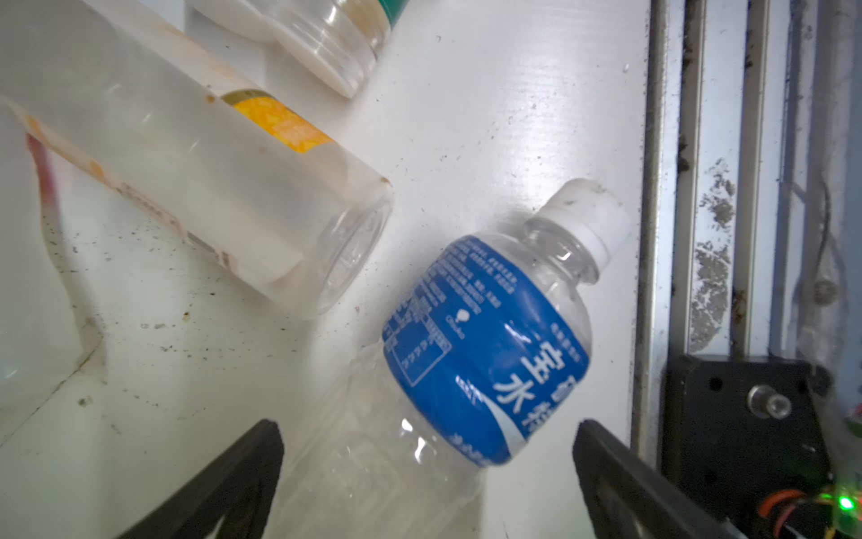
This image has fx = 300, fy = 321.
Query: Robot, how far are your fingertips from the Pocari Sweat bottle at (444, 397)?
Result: 22 mm
